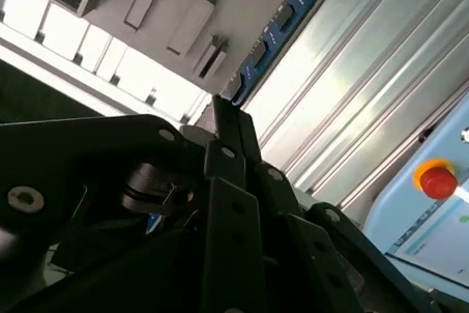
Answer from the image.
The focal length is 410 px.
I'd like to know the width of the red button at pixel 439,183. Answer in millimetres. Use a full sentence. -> The estimated width of the red button at pixel 439,183 is 30 millimetres.
